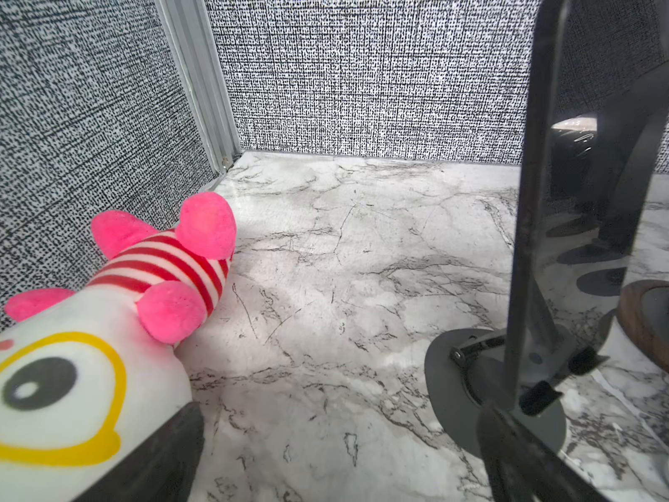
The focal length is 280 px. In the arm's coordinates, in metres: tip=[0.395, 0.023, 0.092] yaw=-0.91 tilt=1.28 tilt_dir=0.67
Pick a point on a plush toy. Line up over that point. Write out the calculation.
Plush toy: at (54, 382)
Going straight down, the gripper lands at: (339, 481)
Error right in the image ≈ -0.115 m
Error up in the image ≈ 0.018 m
Image right, in the arm's axes = (cos(yaw), sin(yaw)) = (cos(-0.91), sin(-0.91)) = (0.614, -0.790)
Image up, in the arm's axes = (-sin(yaw), cos(yaw)) = (0.790, 0.614)
Move = error right × image right + error up × image up = -0.115 × (0.614, -0.790) + 0.018 × (0.790, 0.614) = (-0.056, 0.102) m
Goal = tip + move = (0.395, 0.023) + (-0.056, 0.102) = (0.339, 0.125) m
Distance to move = √((-0.056)² + 0.102²) = 0.116 m
Lined up already (within 0.02 m)? 0.116 ≥ 0.02, so no
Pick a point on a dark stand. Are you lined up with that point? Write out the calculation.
Dark stand: at (459, 377)
Going straight down, the gripper lands at: (339, 481)
Error right in the image ≈ 0.082 m
Error up in the image ≈ 0.052 m
Image right, in the arm's axes = (cos(yaw), sin(yaw)) = (cos(-0.91), sin(-0.91)) = (0.614, -0.790)
Image up, in the arm's axes = (-sin(yaw), cos(yaw)) = (0.790, 0.614)
Move = error right × image right + error up × image up = 0.082 × (0.614, -0.790) + 0.052 × (0.790, 0.614) = (0.091, -0.033) m
Goal = tip + move = (0.395, 0.023) + (0.091, -0.033) = (0.486, -0.010) m
Distance to move = √(0.091² + (-0.033)²) = 0.097 m
Lined up (within 0.02 m)? 0.097 ≥ 0.02, so no
